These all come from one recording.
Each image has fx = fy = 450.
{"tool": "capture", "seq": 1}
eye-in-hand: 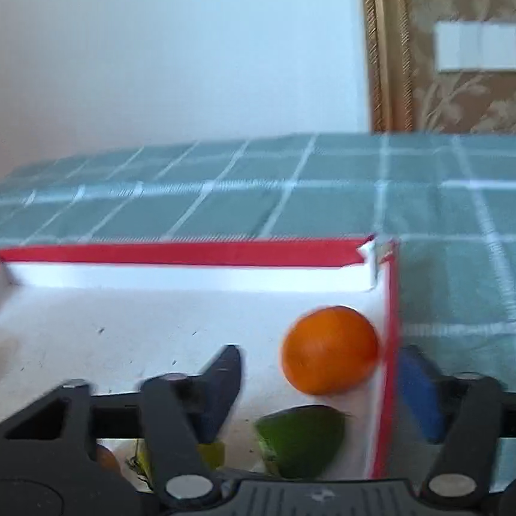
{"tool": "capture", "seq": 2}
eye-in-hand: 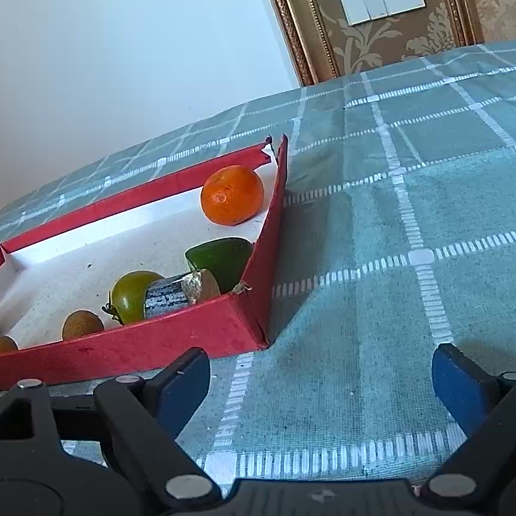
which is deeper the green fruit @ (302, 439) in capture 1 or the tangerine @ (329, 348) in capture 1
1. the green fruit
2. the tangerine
2. the tangerine
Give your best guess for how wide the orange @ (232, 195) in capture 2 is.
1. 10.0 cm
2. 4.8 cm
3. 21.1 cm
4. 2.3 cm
2. 4.8 cm
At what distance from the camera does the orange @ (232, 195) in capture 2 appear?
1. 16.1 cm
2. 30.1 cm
2. 30.1 cm
